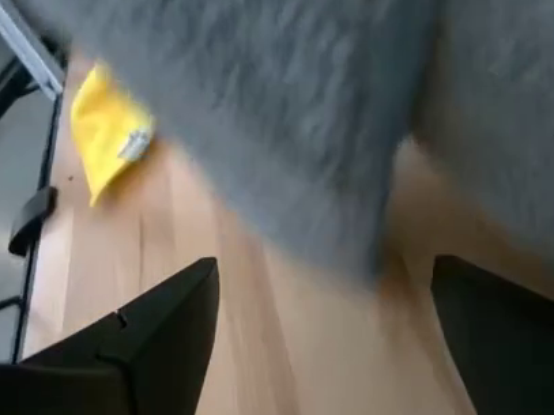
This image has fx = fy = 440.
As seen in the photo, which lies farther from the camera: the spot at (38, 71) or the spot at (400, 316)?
That's the spot at (38, 71).
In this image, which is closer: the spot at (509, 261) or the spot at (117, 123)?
The spot at (509, 261), it seems.
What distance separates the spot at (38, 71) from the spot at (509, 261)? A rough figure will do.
Close to 46 centimeters.
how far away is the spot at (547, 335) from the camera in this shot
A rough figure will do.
It's 7 centimeters away.
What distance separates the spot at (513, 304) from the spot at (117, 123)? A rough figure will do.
It comes to 25 centimeters.
